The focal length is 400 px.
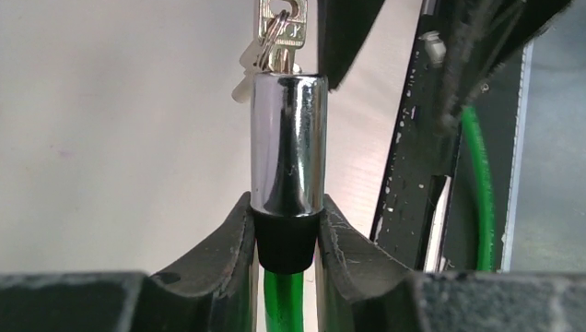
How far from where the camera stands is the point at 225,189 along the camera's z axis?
0.33m

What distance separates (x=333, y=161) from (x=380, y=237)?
0.08m

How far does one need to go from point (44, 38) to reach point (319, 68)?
27.0 cm

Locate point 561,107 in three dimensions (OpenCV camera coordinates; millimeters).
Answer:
(284, -62, 414)

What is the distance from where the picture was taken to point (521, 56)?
0.42 meters

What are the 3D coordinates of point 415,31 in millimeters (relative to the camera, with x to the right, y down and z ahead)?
(126, -139, 405)

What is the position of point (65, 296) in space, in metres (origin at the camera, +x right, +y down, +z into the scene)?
(-0.020, 0.011, 0.034)

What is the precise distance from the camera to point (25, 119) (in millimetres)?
309

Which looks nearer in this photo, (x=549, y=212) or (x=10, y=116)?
(x=10, y=116)

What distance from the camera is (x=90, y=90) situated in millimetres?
325

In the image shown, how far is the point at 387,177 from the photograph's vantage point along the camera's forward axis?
0.36m

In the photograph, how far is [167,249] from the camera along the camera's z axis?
1.005 ft

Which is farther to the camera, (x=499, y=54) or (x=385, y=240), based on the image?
(x=385, y=240)

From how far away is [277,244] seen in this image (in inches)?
4.59

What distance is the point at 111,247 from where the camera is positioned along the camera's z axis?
29.9cm

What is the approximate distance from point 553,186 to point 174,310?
43.3 cm

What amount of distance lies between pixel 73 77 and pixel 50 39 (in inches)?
1.63

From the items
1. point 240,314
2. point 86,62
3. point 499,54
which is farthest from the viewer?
point 86,62

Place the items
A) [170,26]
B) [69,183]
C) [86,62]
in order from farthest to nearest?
[170,26], [86,62], [69,183]

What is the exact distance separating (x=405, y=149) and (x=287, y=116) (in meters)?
0.28

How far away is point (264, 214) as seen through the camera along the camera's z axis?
0.12 meters

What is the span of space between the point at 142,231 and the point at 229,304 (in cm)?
25.7

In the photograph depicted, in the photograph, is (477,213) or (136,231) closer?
(136,231)
